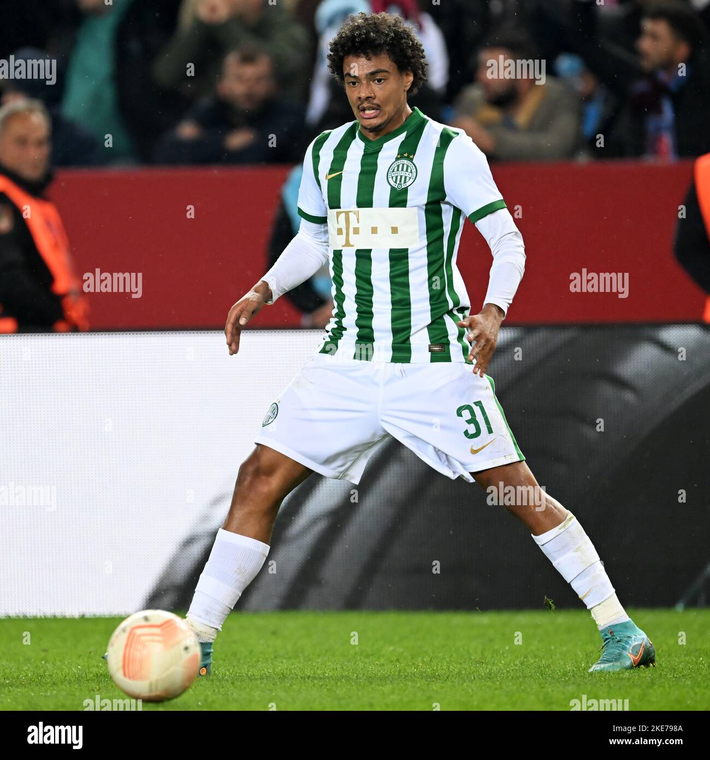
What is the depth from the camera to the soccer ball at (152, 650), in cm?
678.9
